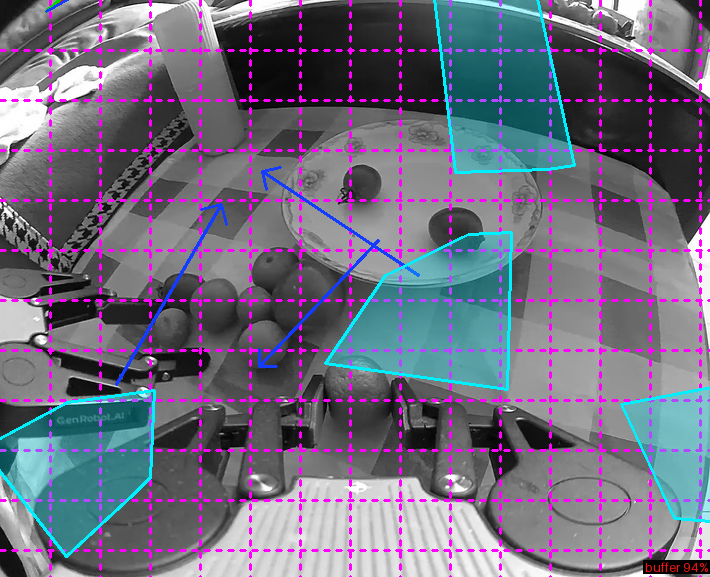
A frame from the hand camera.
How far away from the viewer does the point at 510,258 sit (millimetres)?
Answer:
169
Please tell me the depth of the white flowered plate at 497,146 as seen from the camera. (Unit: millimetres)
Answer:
229
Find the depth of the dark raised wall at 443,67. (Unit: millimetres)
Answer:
253
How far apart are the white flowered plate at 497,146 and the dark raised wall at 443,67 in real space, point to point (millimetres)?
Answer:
112
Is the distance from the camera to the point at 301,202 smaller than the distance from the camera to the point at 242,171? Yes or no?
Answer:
yes
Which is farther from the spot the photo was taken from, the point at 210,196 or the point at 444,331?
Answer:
point at 210,196
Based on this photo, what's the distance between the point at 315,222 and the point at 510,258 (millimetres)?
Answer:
131
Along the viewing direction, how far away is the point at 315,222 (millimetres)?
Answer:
225
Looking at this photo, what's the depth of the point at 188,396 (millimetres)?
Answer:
186
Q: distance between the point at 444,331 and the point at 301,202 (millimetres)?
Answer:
134
